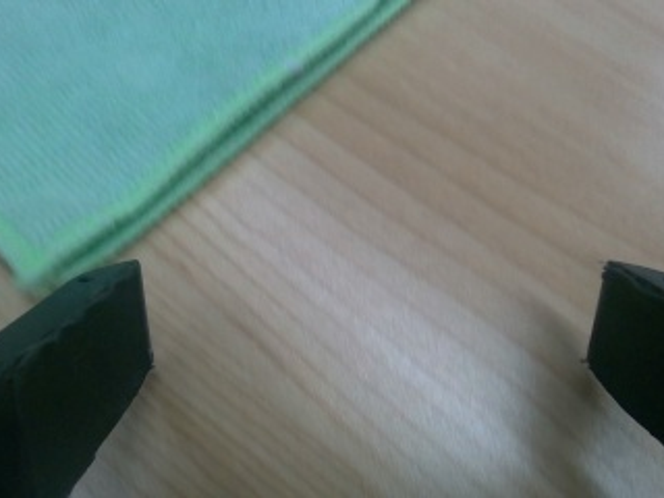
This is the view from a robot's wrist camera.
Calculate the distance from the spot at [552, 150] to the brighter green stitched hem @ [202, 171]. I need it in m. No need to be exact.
~0.10 meters
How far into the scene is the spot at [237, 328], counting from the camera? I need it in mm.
~103 millimeters
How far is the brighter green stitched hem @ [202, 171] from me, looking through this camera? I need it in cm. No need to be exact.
~12 centimeters
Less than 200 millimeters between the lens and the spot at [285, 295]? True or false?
true
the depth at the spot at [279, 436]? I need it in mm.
~94 millimeters
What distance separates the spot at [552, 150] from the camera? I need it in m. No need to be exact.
~0.13 meters
